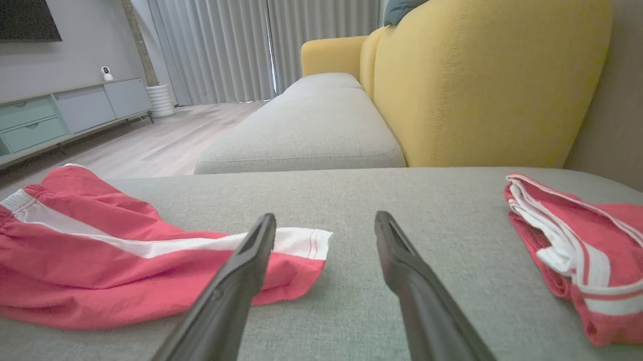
1. Tell me by how much the spot at pixel (67, 83) is farther from the camera than the spot at pixel (314, 328). (in cm)
about 193.3 cm
2. The spot at pixel (109, 316) is how far from the camera? (in cm)
about 17.7 cm
3. please estimate depth for the spot at pixel (325, 187)
(in cm)
about 35.2 cm
4. the spot at pixel (517, 263) or the spot at pixel (119, 99) nearer to camera
the spot at pixel (517, 263)
5. distance camera the spot at pixel (466, 297)
(in cm)
about 18.6 cm
